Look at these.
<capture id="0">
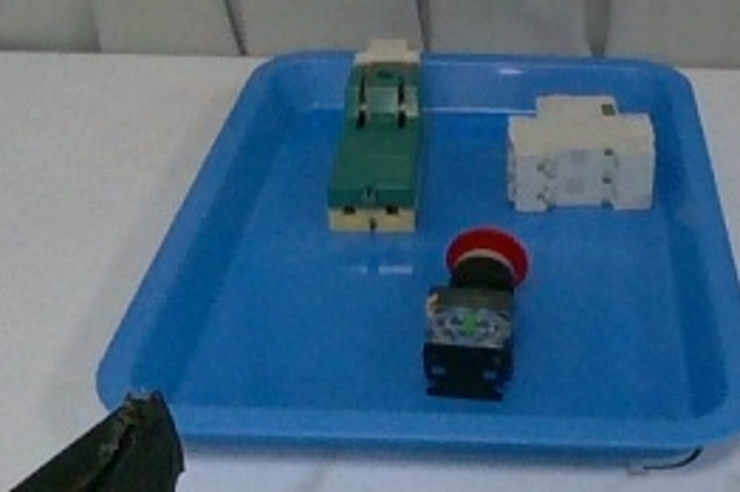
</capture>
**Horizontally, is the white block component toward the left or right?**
Right.

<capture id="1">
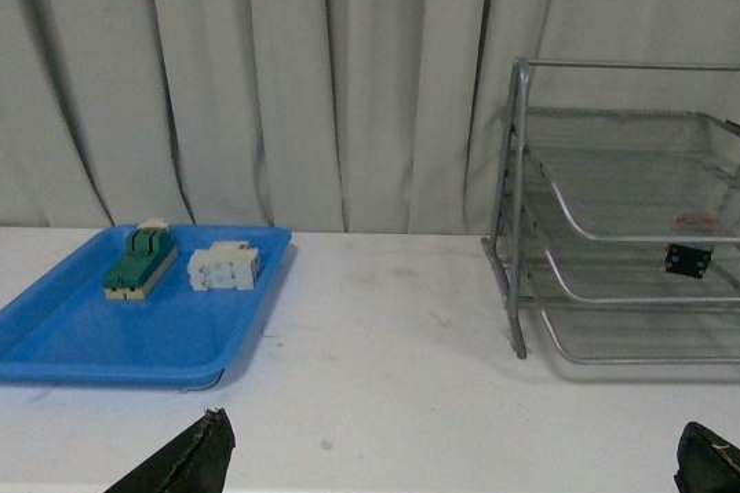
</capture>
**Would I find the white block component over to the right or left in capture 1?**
Left.

